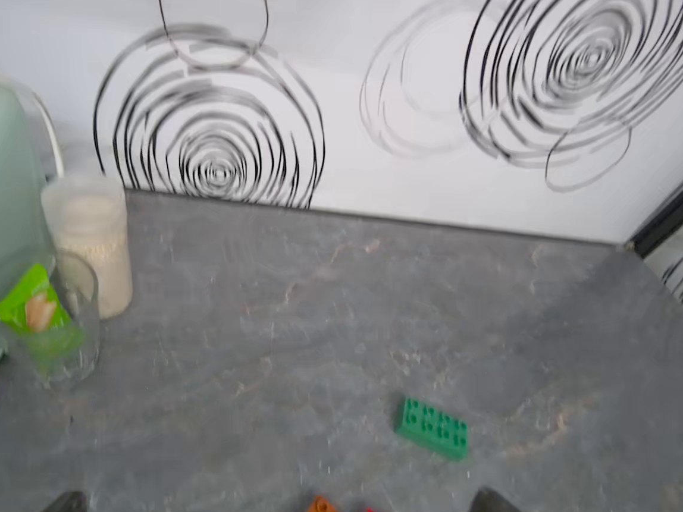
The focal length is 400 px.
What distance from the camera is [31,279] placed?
287 mm

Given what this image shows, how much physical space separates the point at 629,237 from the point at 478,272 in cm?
39.7

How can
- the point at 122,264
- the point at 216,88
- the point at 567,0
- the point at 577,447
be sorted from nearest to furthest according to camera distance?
the point at 122,264
the point at 577,447
the point at 216,88
the point at 567,0

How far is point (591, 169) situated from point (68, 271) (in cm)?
75.3

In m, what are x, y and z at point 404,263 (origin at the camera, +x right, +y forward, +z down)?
(0.082, 0.575, 0.012)

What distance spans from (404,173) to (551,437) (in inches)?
14.66

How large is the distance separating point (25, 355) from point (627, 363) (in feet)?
2.248

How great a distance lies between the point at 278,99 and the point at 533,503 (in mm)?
501

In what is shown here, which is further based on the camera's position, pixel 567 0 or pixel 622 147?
pixel 622 147

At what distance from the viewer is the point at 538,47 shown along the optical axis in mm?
568

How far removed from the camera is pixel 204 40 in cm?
46.1

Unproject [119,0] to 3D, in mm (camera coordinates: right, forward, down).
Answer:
(-241, 413, -259)

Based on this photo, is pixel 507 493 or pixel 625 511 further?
pixel 625 511

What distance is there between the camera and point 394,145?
609 millimetres

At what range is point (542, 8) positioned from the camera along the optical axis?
1.756ft

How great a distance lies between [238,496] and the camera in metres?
0.307

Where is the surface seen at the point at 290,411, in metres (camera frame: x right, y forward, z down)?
(-0.050, 0.372, 0.140)

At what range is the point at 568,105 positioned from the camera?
632 mm

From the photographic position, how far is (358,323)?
1.556 feet

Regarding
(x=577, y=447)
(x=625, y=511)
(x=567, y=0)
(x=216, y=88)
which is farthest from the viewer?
(x=567, y=0)

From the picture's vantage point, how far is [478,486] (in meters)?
0.388

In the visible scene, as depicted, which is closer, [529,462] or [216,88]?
[529,462]

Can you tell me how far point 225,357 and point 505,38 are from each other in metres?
0.492
